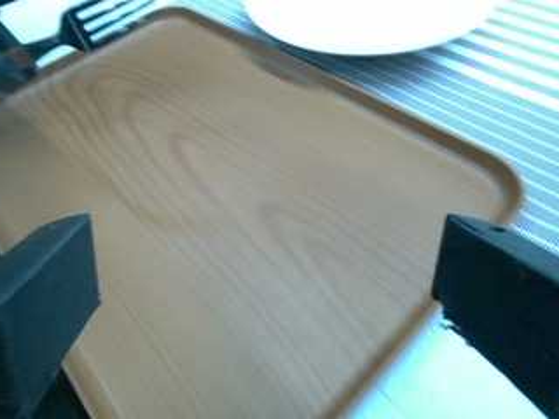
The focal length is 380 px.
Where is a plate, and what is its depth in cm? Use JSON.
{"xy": [334, 27], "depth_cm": 34.8}
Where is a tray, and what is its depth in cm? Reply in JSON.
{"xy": [268, 189], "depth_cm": 25.1}
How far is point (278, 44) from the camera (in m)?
0.357
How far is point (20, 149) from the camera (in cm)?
30.8
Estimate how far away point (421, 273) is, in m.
0.204
